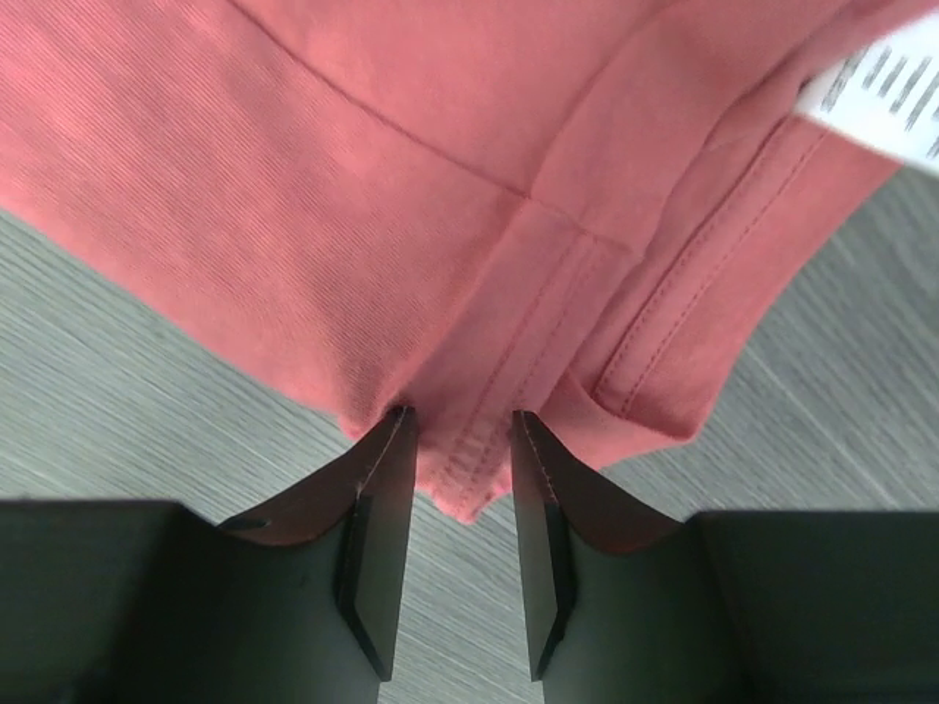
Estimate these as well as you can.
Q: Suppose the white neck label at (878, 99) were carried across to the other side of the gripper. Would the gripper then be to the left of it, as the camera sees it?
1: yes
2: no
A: 2
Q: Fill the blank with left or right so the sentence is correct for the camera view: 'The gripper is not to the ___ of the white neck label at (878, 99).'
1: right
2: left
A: 1
